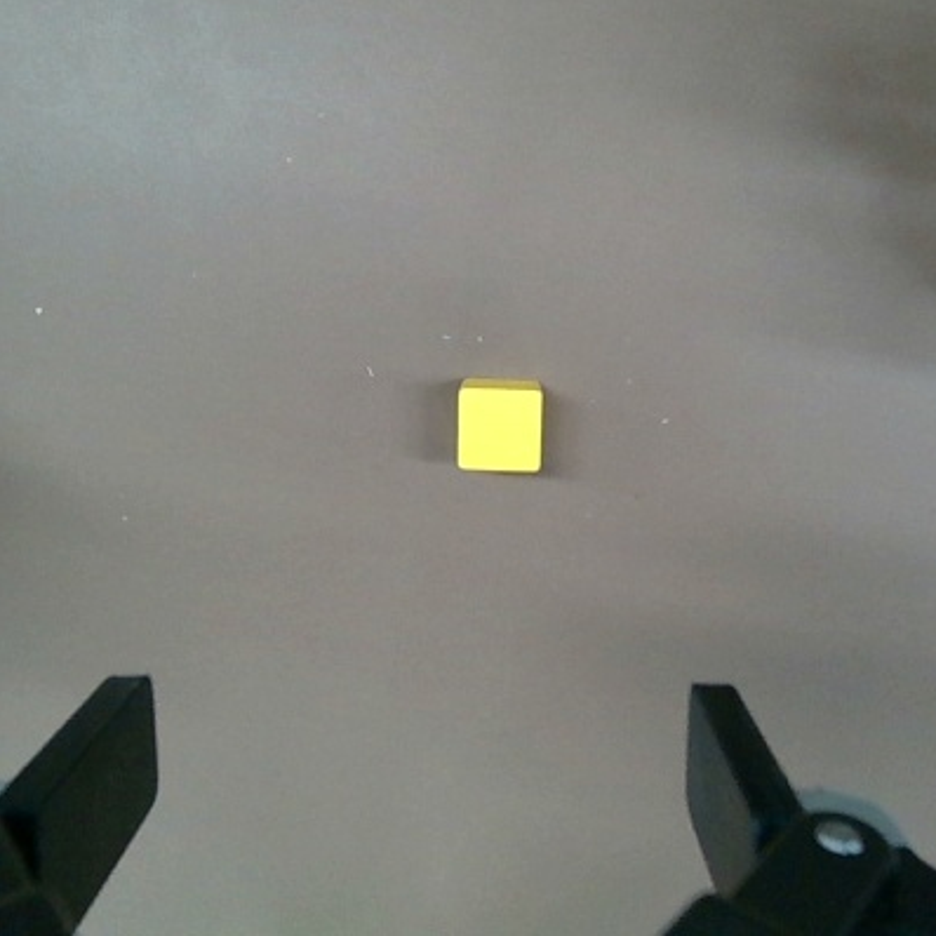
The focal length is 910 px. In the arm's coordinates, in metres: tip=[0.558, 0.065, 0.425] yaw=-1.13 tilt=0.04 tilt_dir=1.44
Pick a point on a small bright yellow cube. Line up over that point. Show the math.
Small bright yellow cube: pixel (497, 408)
Going straight down, the gripper lands at: (486, 414)
Error right in the picture ~ 0.007 m
Error up in the picture ~ 0.005 m
Picture right, in the arm's axes = (cos(yaw), sin(yaw)) = (cos(-1.13), sin(-1.13)) = (0.427, -0.904)
Picture up, in the arm's axes = (-sin(yaw), cos(yaw)) = (0.904, 0.427)
Move = error right * picture right + error up * picture up = 0.007 * (0.427, -0.904) + 0.005 * (0.904, 0.427) = (0.008, -0.004) m
Target = tip + move = (0.558, 0.065) + (0.008, -0.004) = (0.566, 0.061) m
Distance to move = sqrt(0.008**2 + (-0.004)**2) = 0.009 m
Lined up to begin with (within 0.02 m)? 0.009 < 0.02, so yes
